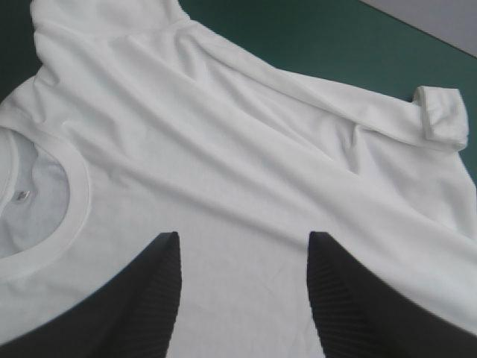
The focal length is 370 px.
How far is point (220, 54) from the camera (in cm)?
44.6
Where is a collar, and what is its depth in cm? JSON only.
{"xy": [71, 216], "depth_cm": 39.1}
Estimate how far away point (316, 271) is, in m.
0.109
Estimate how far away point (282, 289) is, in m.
0.373
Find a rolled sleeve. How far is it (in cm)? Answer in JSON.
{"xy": [440, 112], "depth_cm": 42.9}
